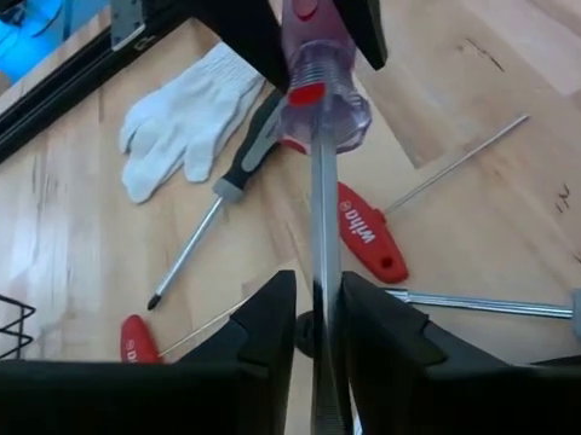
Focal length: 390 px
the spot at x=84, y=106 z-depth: 48 cm
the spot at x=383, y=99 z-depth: 28 cm
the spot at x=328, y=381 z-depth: 9 cm
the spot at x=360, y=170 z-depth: 26 cm
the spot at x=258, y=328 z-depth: 7 cm
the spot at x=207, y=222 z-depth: 30 cm
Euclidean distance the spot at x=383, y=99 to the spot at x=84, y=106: 38 cm
